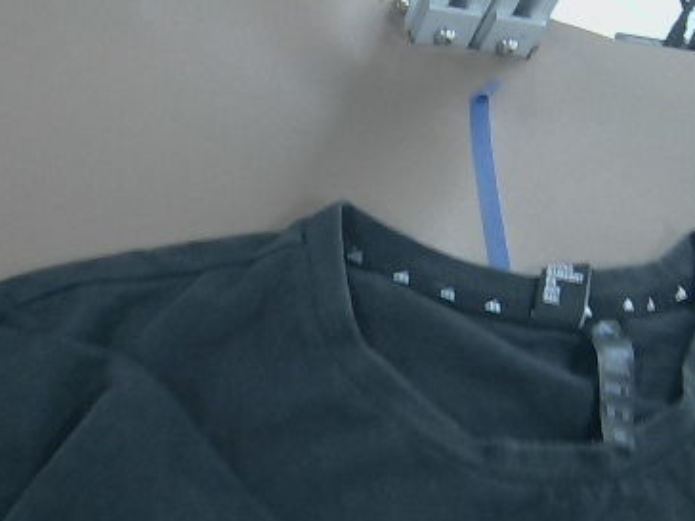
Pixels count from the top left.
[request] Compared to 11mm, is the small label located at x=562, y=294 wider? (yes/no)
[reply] Yes.
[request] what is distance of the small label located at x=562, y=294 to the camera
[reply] 380mm.
